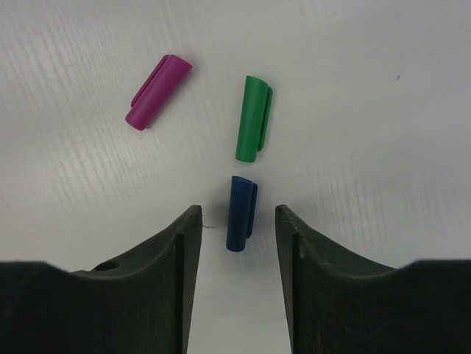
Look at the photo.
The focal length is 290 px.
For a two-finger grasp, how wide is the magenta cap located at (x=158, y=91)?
I'd say 0.6 inches.
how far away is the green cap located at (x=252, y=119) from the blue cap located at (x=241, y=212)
They're about 1.9 inches apart.
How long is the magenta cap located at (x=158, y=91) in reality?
Somewhere around 1.6 inches.
